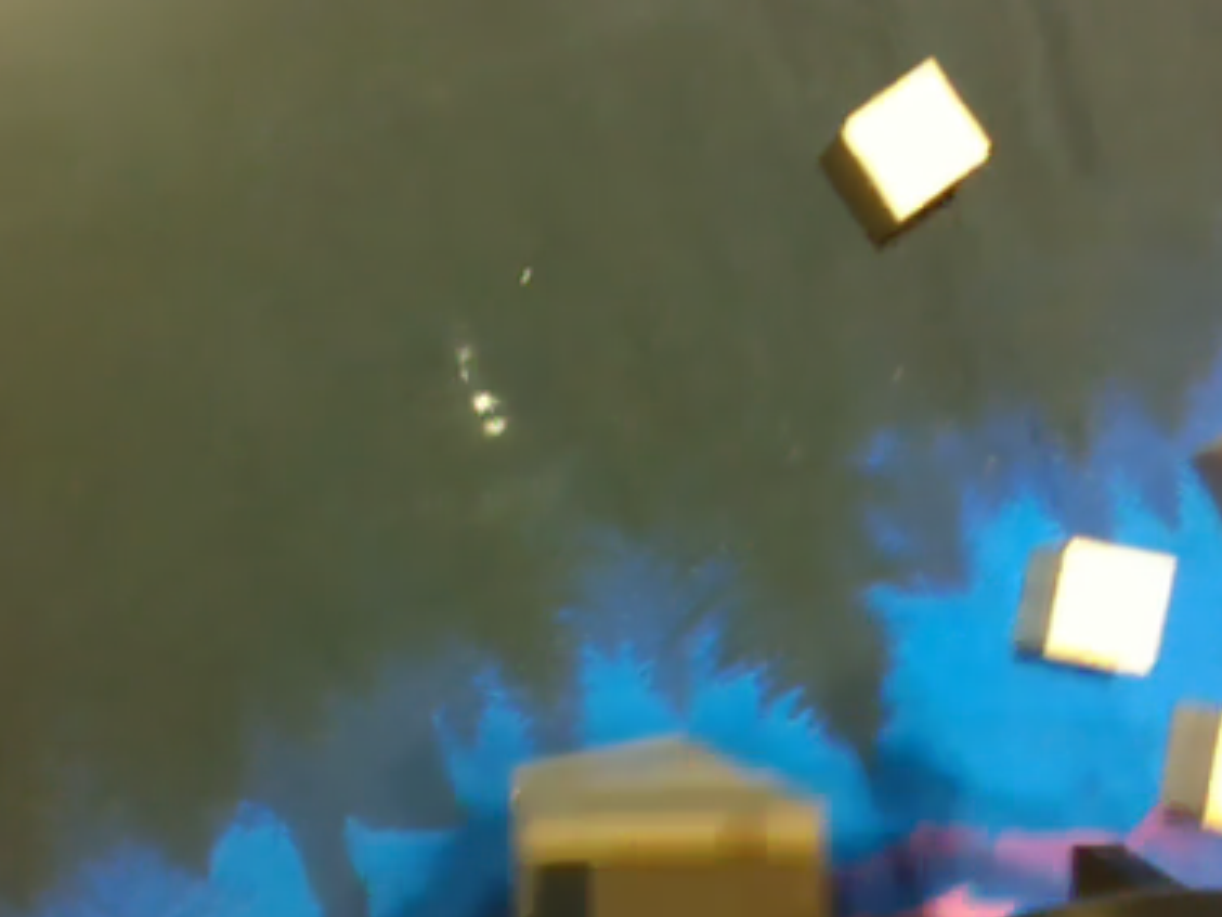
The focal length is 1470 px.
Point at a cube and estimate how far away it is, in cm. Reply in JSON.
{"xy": [1096, 593], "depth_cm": 40.7}
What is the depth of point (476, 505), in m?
0.427
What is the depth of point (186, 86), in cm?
42.7
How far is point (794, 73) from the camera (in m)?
0.437
